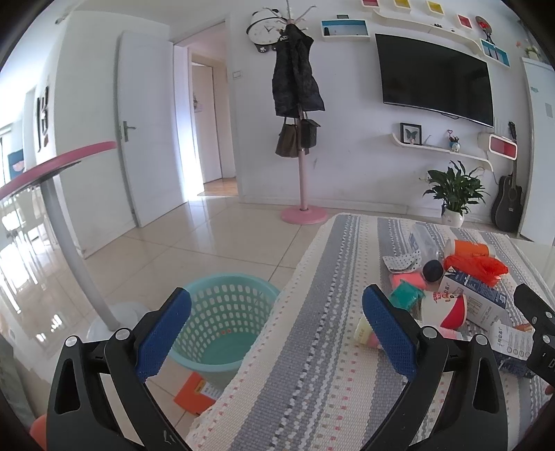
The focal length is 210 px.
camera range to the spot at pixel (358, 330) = 9.9 inches.
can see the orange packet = Yes.
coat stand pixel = (302, 179)
